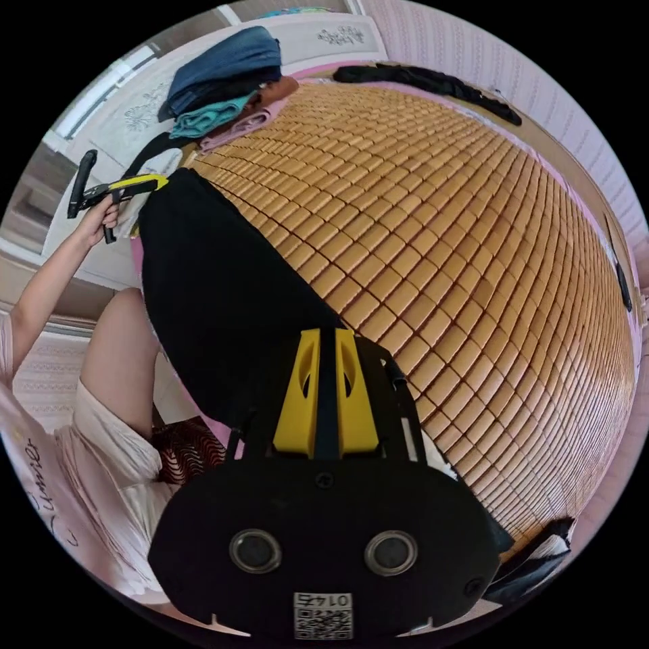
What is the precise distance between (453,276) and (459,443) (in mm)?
202

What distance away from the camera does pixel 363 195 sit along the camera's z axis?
0.235 metres

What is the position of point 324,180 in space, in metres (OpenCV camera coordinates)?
(0.003, -0.242, 0.251)

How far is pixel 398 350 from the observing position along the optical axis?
0.199m

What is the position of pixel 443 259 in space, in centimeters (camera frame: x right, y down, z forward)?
(15.4, -9.0, 20.3)

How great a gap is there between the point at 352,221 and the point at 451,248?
0.452ft

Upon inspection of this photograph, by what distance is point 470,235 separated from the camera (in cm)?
20.0

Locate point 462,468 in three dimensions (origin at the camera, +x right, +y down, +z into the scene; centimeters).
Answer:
(17.3, 16.8, 15.7)

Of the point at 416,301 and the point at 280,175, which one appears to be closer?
the point at 416,301

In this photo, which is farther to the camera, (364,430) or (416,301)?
(416,301)

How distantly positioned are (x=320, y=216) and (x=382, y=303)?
5.95 inches

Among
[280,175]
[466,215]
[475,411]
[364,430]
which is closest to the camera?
[364,430]

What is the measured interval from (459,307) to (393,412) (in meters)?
0.193

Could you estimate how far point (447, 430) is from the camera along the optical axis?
172 mm

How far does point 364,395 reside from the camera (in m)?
0.076

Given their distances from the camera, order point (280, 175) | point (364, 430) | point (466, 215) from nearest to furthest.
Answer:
point (364, 430) < point (466, 215) < point (280, 175)

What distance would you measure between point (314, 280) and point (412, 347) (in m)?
0.138

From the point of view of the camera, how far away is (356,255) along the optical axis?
0.730 feet

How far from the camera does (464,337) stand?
18.5 centimetres

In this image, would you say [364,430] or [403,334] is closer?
[364,430]

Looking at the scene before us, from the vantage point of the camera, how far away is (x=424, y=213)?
0.215 m

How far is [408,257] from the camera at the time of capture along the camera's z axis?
0.212m

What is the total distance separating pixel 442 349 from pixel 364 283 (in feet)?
0.388
